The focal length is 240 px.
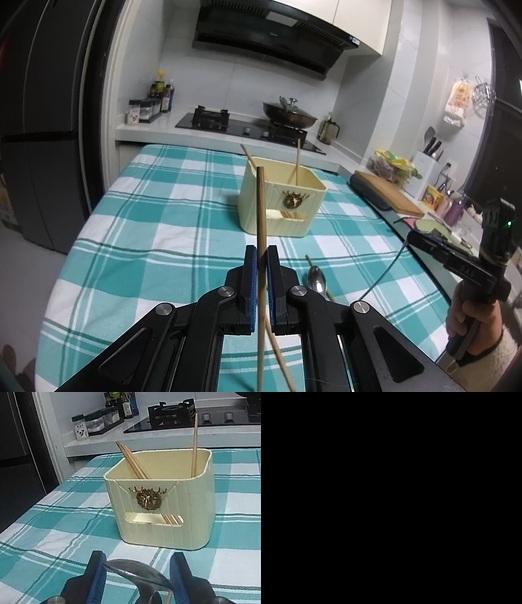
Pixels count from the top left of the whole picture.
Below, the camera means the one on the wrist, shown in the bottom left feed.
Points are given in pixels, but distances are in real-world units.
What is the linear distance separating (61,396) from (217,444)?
0.685 metres

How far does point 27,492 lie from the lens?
3.754 feet

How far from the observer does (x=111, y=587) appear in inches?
13.04

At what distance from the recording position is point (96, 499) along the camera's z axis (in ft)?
1.943

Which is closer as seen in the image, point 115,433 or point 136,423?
point 115,433

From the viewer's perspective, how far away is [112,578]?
34.6cm

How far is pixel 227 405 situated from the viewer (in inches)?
44.22

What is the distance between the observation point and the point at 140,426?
97.0 centimetres

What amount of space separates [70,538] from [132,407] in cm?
101.6

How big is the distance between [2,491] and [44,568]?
1.084 m

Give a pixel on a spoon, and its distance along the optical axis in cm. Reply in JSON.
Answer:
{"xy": [137, 573], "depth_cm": 10.0}

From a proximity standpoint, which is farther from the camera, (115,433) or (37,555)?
(115,433)

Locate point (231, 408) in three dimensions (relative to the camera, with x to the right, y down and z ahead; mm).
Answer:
(491, -437, 1023)

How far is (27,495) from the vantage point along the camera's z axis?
1.160 m

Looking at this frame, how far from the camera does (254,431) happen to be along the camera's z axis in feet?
2.108

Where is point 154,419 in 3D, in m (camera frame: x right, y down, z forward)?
(0.102, -0.342, 0.992)

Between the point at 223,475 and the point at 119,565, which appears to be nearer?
the point at 119,565

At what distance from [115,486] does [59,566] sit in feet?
0.578
